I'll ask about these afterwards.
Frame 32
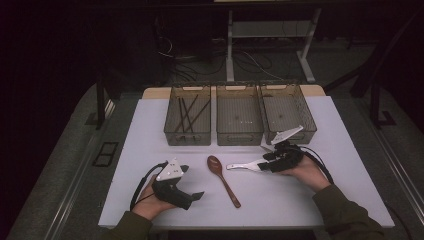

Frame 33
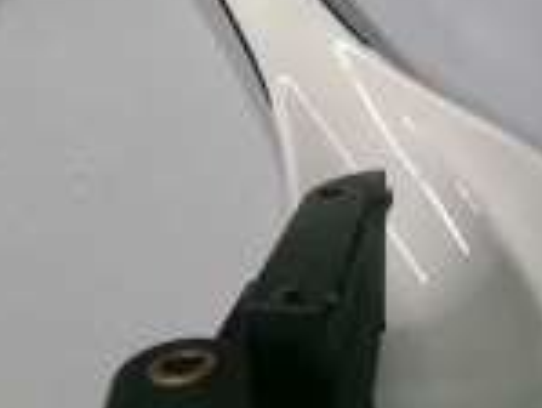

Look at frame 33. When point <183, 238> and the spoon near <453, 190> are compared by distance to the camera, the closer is the spoon near <453, 190>.
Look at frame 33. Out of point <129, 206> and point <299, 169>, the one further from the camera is point <129, 206>.
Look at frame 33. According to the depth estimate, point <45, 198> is 0.154 m from the camera.
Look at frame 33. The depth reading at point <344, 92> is 0.116 m.
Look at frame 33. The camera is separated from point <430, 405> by 0.092 m.
